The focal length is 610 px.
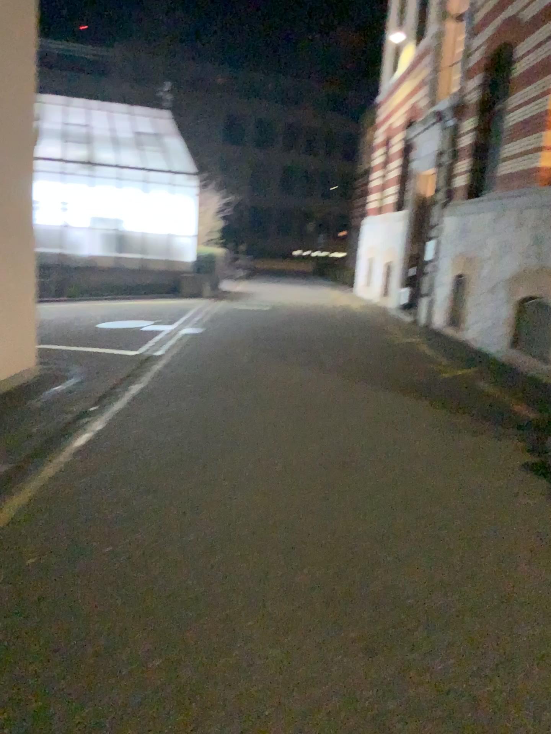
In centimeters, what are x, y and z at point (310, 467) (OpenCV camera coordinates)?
(25, 75, 423)

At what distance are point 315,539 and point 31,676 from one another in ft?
4.97

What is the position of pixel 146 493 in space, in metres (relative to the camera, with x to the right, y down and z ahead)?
(-0.77, 0.81, 3.66)

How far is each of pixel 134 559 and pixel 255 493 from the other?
1024mm

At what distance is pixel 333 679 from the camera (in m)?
2.14

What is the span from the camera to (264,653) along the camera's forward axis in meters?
2.26

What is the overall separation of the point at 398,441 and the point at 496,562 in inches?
73.9

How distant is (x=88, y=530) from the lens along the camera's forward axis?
3.15 metres

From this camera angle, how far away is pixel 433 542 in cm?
322

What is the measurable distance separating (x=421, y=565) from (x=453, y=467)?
154 cm

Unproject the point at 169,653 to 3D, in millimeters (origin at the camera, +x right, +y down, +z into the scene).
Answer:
(-385, 1081, 2232)

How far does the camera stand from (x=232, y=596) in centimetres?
262

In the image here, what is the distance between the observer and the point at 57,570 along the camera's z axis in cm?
277

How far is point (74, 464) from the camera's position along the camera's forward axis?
405 cm

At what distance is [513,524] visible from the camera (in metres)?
3.49

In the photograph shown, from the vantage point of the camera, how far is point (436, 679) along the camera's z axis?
217cm

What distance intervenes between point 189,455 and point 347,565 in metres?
1.74
